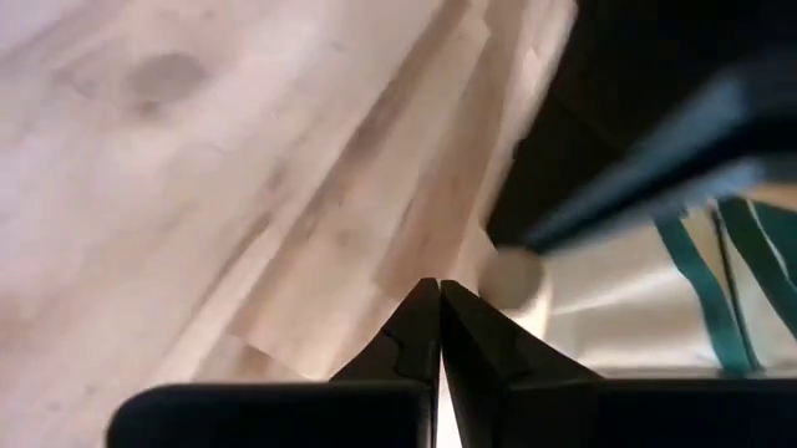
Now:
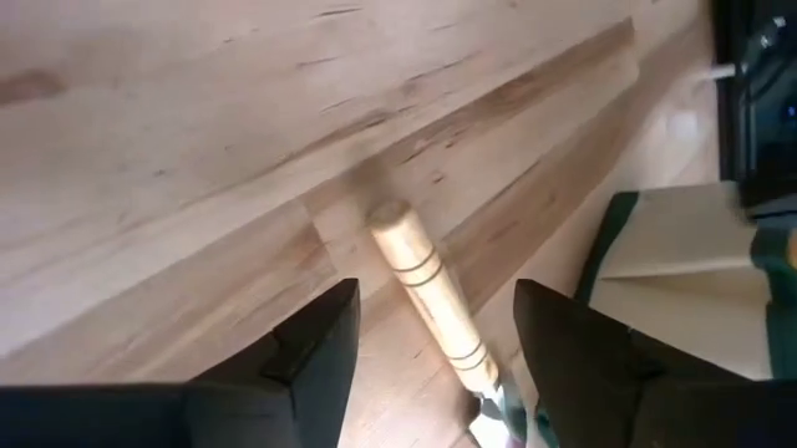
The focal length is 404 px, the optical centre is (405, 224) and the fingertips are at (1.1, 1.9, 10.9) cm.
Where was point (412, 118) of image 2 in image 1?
[293, 204]
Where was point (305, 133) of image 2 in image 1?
[202, 277]
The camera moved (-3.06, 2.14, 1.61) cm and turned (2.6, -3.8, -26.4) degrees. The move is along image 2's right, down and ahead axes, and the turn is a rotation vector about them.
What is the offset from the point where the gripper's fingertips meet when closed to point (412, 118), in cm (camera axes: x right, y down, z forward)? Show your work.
In image 1: (293, 204)
Lens distortion: small
With the camera's turn undone = (293, 204) rotated by (-2.6, 3.8, 26.4) degrees = (337, 181)
Disparity in x = 337 - 412 = -75 px
Pixels from centre = 337 - 405 = -68 px
Depth = (focal length * move right - pixels from centre * move ahead) / disparity = (404 * (-3.06) - (-68) * 1.61) / (-75) = (-1236.24 - (-109.48)) / (-75) = -1126.76 / (-75) = 15.0 cm
Right of the camera = (x - centre x) * depth / focal length = (412 - 405) * 15.0 / 404 = 0.3 cm
Down from the camera = (y - centre y) * depth / focal length = (118 - 224) * 15.0 / 404 = -3.9 cm
Offset = (right, down, depth) - fingertips = (0.3, -3.9, 15.0) - (1.1, 1.9, 10.9) = (-0.8, -5.8, 4.1) cm
Would the fingertips close on that exact spot? no
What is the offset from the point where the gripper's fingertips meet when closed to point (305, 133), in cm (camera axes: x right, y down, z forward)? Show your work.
In image 1: (202, 277)
Lens distortion: small
With the camera's turn undone = (202, 277) rotated by (-2.6, 3.8, 26.4) degrees = (227, 206)
Disparity in x = 227 - 305 = -78 px
Pixels from centre = 227 - 405 = -178 px
Depth = (focal length * move right - pixels from centre * move ahead) / disparity = (404 * (-3.06) - (-178) * 1.61) / (-78) = (-1236.24 - (-286.58)) / (-78) = -949.66 / (-78) = 12.2 cm
Right of the camera = (x - centre x) * depth / focal length = (305 - 405) * 12.2 / 404 = -3.0 cm
Down from the camera = (y - centre y) * depth / focal length = (133 - 224) * 12.2 / 404 = -2.7 cm
Offset = (right, down, depth) - fingertips = (-3.0, -2.7, 12.2) - (1.1, 1.9, 10.9) = (-4.1, -4.6, 1.3) cm
Would the fingertips close on that exact spot? no
